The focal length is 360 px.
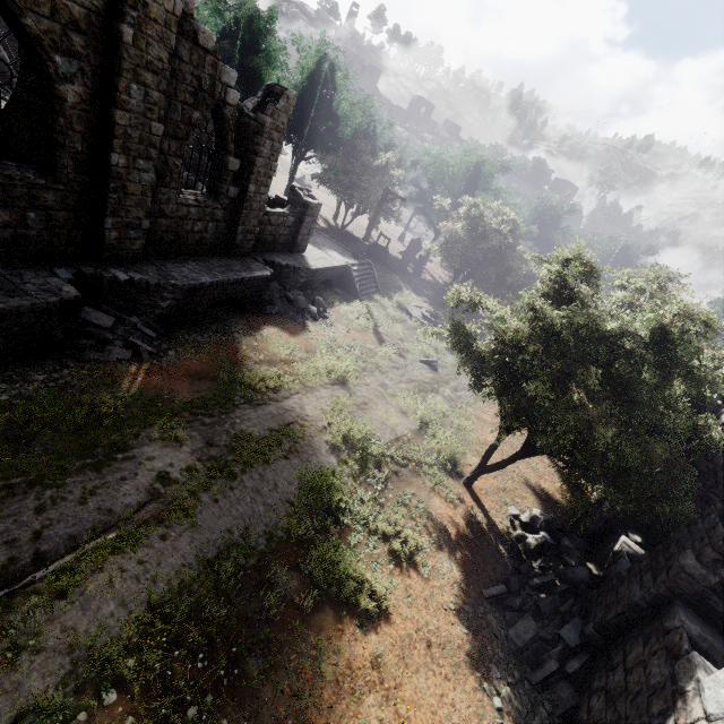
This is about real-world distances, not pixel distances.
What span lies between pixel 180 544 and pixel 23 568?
207 centimetres

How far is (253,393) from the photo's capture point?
10.9 m

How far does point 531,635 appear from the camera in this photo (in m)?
7.98

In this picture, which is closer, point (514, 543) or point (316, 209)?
point (514, 543)

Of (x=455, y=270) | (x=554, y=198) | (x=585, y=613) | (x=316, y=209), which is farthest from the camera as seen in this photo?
(x=554, y=198)

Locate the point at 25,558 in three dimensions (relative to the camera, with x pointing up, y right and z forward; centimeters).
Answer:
(-291, -498, 536)

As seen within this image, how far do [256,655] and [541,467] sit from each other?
523 inches

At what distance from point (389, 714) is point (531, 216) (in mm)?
50777

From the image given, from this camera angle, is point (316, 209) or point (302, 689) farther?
point (316, 209)

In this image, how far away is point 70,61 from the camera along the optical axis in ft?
25.4

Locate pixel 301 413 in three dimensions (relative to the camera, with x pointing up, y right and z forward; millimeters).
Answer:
(-1571, -1847, 11047)

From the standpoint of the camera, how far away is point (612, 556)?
10.2 m

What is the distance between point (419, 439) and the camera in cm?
1291

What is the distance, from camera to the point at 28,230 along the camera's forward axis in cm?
877

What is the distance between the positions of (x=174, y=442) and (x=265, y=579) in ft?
11.8

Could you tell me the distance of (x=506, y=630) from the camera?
8016mm

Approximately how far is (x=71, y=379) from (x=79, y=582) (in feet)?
16.1

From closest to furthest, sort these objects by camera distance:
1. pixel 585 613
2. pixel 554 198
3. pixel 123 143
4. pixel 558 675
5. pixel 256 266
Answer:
pixel 558 675 < pixel 585 613 < pixel 123 143 < pixel 256 266 < pixel 554 198

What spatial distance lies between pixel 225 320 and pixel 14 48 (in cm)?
2247

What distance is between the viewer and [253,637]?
583cm

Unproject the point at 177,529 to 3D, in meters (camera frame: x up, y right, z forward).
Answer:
(-3.07, -3.38, 6.61)

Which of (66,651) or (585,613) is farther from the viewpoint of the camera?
(585,613)

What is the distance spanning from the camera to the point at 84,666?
4.70m
